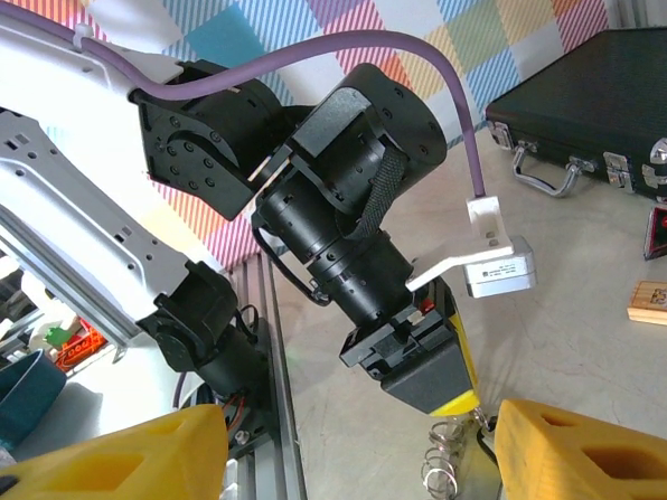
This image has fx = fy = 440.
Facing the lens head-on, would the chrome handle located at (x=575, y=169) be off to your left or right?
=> left
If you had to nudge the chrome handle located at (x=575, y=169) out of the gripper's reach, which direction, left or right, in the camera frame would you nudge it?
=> right
